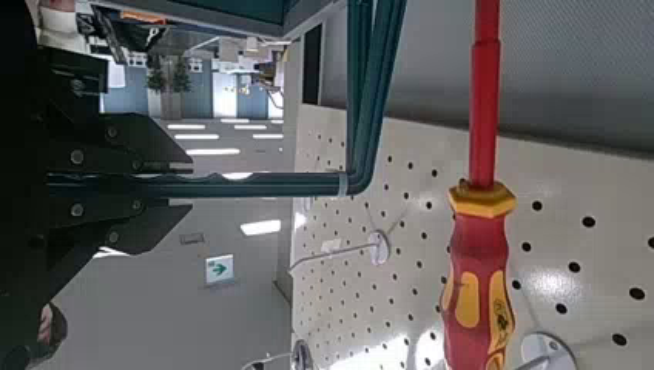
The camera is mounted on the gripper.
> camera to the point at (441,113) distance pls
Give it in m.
0.304 m
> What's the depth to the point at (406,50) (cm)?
33.7 cm
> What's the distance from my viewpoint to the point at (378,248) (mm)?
353 mm
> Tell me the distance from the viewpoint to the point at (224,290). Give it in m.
2.799 m
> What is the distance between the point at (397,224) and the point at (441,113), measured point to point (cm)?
11.3 cm
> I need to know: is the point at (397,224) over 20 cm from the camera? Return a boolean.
true
